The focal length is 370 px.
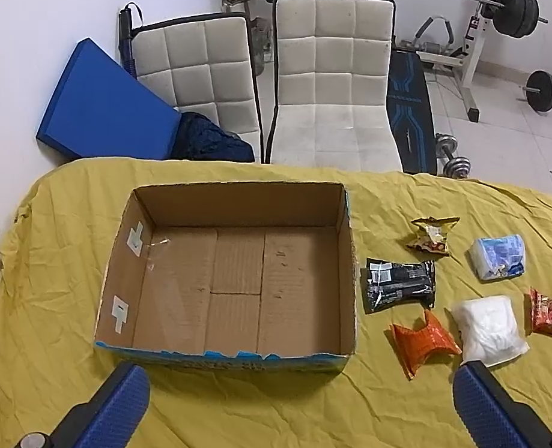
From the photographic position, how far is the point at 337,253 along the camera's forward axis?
1.825ft

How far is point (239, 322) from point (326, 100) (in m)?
0.929

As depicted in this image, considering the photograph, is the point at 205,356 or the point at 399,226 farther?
the point at 399,226

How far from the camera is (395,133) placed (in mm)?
1520

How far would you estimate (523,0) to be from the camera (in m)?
1.189

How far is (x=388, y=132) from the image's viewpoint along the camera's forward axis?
1135 millimetres

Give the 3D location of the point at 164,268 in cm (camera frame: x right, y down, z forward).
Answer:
(-17.9, 7.0, 56.8)

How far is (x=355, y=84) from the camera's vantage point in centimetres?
116.0

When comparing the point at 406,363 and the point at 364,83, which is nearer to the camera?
the point at 406,363

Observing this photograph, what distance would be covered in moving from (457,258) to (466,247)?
0.030 m

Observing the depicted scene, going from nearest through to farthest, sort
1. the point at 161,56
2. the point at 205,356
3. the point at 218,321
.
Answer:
the point at 205,356 → the point at 218,321 → the point at 161,56

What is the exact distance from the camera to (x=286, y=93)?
1.198 meters

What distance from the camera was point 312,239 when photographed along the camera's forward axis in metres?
0.574

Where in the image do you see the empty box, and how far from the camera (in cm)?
(232, 277), 55.5 cm

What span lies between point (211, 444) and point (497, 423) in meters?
0.446

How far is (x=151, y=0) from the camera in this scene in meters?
1.017

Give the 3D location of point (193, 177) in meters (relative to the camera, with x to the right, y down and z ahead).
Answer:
(-0.155, -0.088, 0.673)

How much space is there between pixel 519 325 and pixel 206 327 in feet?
1.611
